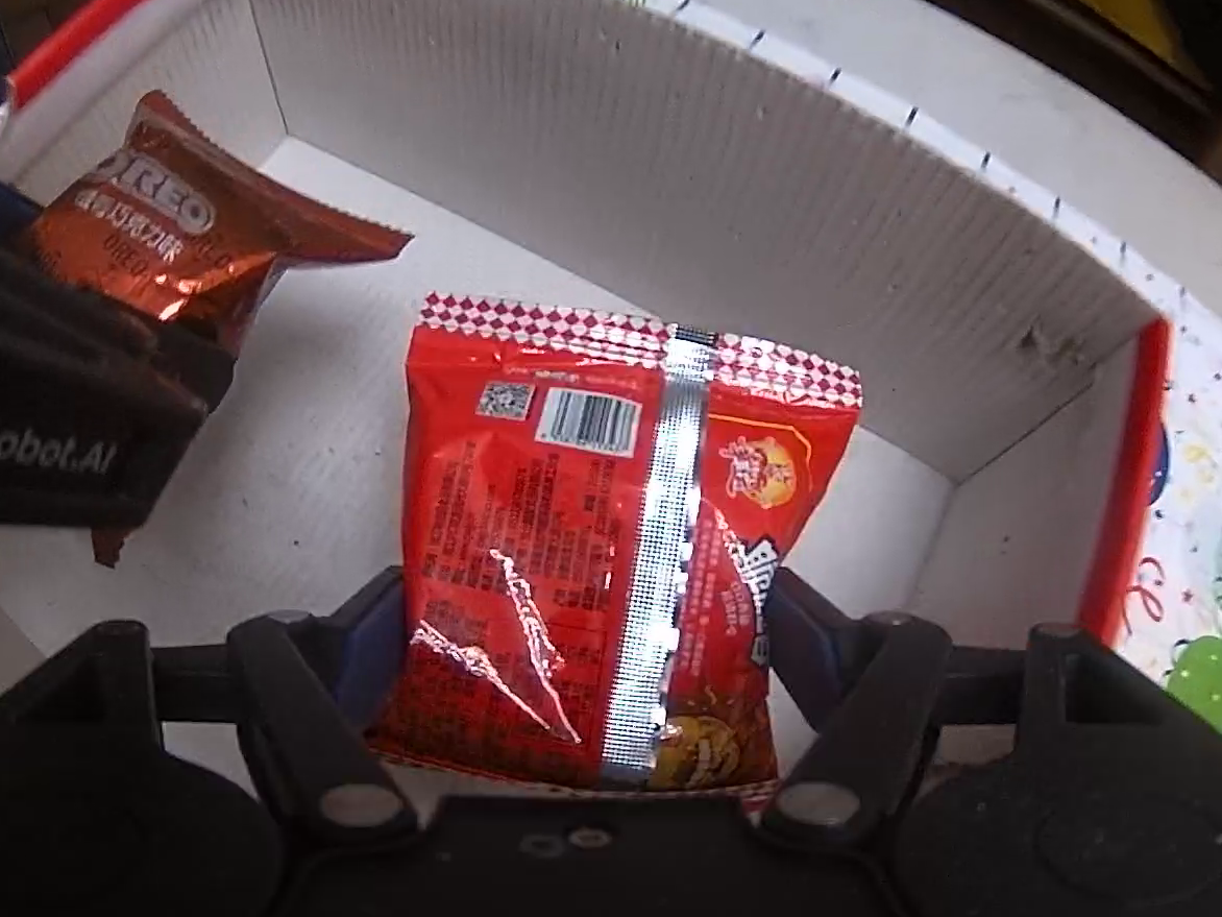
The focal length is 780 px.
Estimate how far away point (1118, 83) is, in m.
1.437
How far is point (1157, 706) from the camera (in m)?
0.064
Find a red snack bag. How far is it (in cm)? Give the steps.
Position in the image: (611, 483)
Edges: (404, 527), (774, 572)
Apparent size = √((774 - 404)² + (572 - 527)²) = 373 px
Physical size ≈ 6.7 cm
Distance from the camera = focal length × physical size / apparent size = 780 × 6.7 / 373 = 14.0 cm
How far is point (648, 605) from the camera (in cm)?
13.1
